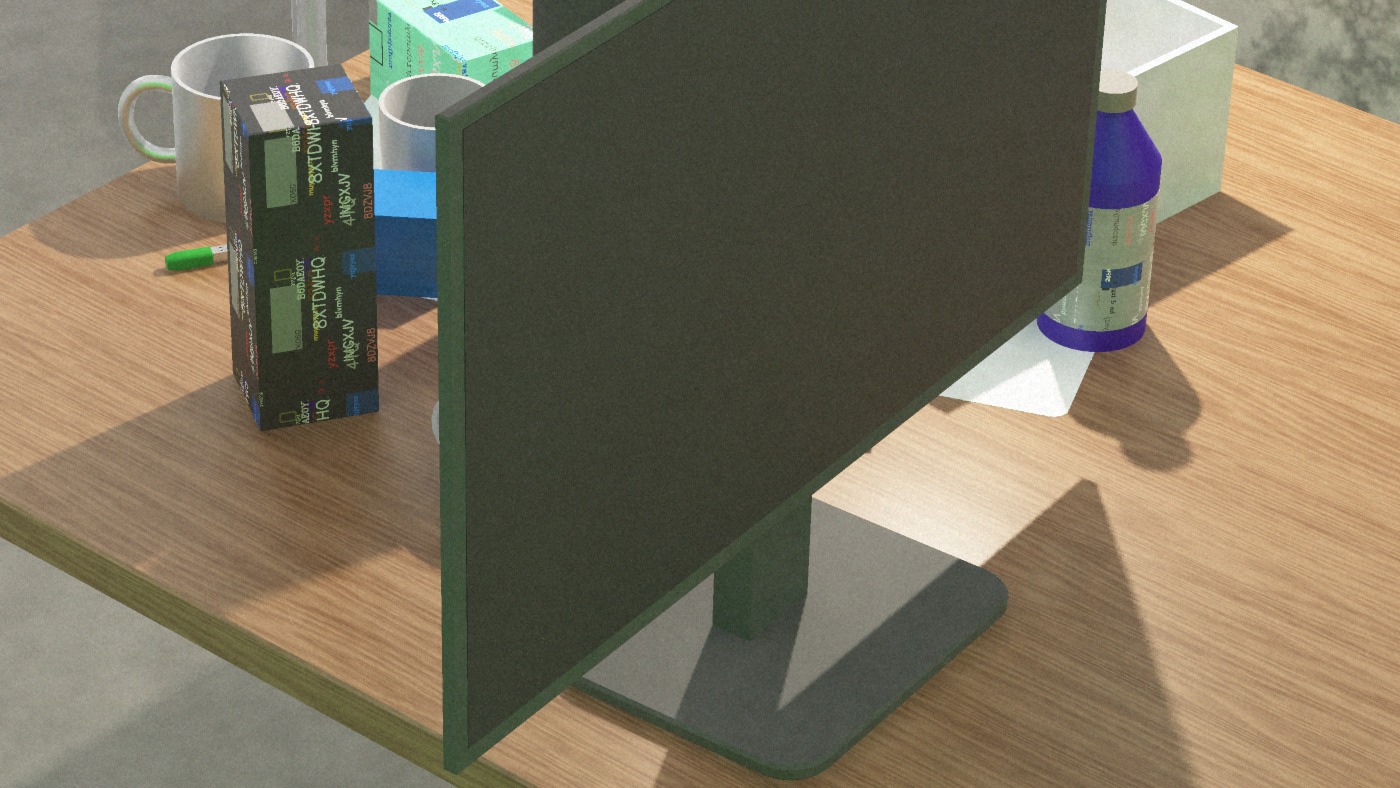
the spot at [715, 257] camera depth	1.99 m
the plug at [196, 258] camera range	2.51 m
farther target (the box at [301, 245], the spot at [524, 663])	the box at [301, 245]
